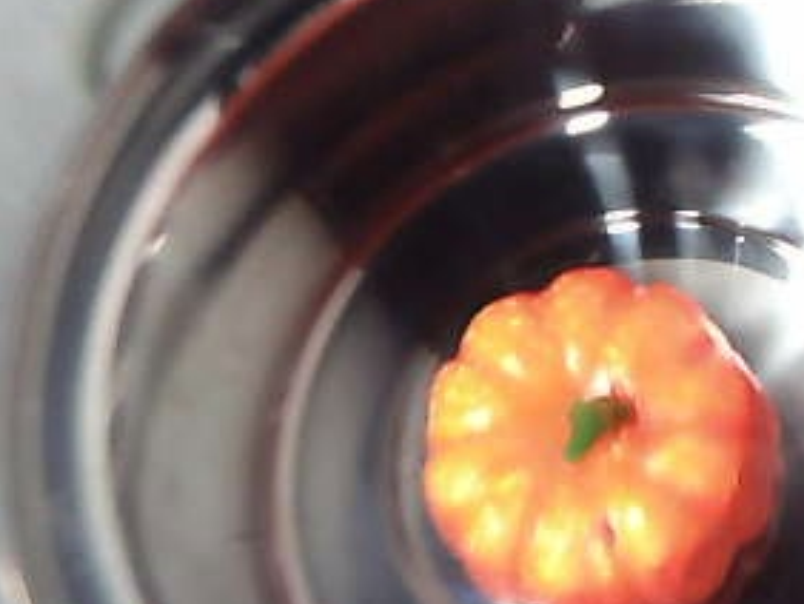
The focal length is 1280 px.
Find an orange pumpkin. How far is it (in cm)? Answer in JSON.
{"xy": [603, 462], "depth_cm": 25.9}
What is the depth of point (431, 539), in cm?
34.4
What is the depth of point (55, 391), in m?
0.26
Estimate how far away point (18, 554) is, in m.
0.25
